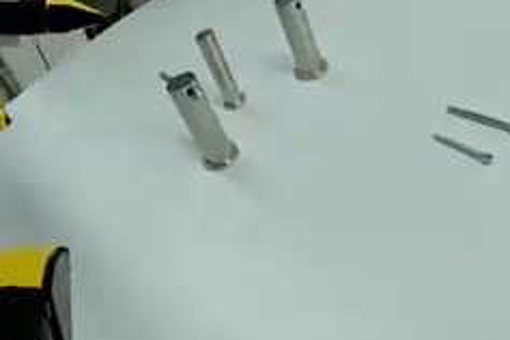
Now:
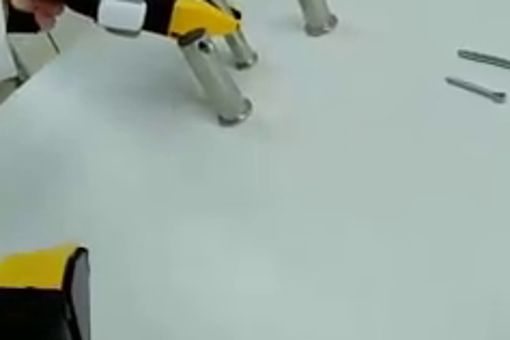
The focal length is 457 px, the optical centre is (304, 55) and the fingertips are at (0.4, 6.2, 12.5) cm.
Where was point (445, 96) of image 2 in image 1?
[433, 153]
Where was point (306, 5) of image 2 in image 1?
[297, 49]
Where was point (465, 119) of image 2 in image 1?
[453, 177]
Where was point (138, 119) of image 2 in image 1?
[126, 153]
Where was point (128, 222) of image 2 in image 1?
[116, 252]
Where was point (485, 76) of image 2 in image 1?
[472, 135]
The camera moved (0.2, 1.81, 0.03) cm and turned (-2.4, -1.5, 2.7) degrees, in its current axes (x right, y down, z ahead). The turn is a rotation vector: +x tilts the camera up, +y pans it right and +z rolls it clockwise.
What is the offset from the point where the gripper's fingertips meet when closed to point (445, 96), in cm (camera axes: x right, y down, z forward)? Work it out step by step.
Match in image 1: (433, 153)
Lens distortion: too large to triangulate
Estimated depth ~ 24.7 cm
Right of the camera ~ 7.9 cm
Down from the camera ~ 2.3 cm
From the fingertips = (right, down, depth) - fingertips = (7.9, 2.3, 24.7) - (0.4, 6.2, 12.5) = (7.5, -3.9, 12.2) cm
Between the fingers? no
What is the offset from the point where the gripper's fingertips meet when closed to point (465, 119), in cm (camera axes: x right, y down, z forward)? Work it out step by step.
Match in image 1: (453, 177)
Lens distortion: too large to triangulate
Estimated depth ~ 22.7 cm
Right of the camera ~ 8.4 cm
Down from the camera ~ 3.3 cm
From the fingertips = (right, down, depth) - fingertips = (8.4, 3.3, 22.7) - (0.4, 6.2, 12.5) = (8.0, -2.9, 10.2) cm
Between the fingers? no
